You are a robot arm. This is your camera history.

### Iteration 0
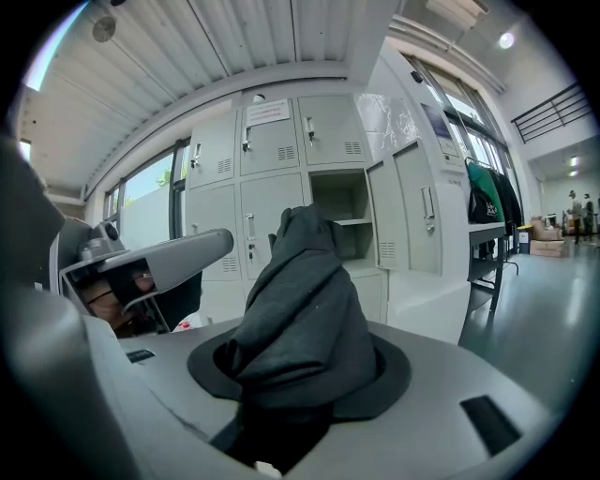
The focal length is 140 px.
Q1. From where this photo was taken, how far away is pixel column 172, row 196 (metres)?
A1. about 1.247 metres

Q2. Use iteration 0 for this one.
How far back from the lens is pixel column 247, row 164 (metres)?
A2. about 0.552 metres


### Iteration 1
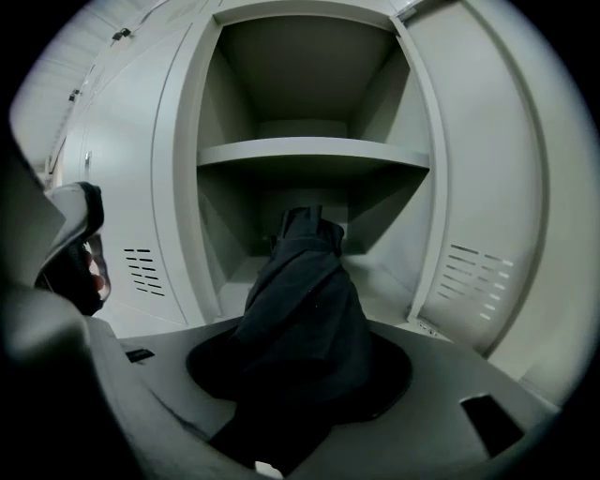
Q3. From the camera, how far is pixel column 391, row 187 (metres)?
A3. about 0.234 metres

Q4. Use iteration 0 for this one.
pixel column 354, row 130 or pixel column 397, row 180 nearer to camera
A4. pixel column 397, row 180


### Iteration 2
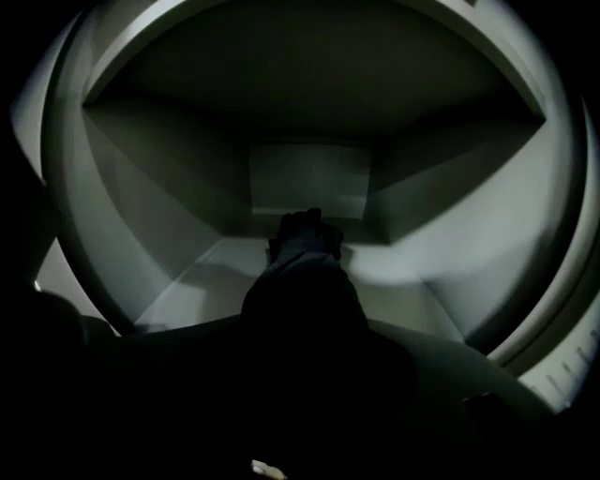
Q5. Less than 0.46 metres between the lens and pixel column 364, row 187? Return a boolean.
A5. true

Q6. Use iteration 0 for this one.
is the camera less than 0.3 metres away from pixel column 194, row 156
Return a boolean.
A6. false

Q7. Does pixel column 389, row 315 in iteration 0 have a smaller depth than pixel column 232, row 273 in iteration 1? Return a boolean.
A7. false

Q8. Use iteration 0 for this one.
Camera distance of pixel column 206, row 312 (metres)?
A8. about 0.567 metres

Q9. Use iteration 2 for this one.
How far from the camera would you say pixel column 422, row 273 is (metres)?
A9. about 0.147 metres

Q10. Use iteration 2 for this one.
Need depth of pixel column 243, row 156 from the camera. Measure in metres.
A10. about 0.301 metres

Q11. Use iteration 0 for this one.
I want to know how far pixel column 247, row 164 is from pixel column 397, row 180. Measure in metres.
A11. about 0.589 metres

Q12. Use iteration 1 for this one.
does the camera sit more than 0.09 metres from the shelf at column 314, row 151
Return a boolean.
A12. true

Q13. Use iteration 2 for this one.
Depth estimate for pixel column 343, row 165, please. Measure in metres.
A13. about 0.318 metres

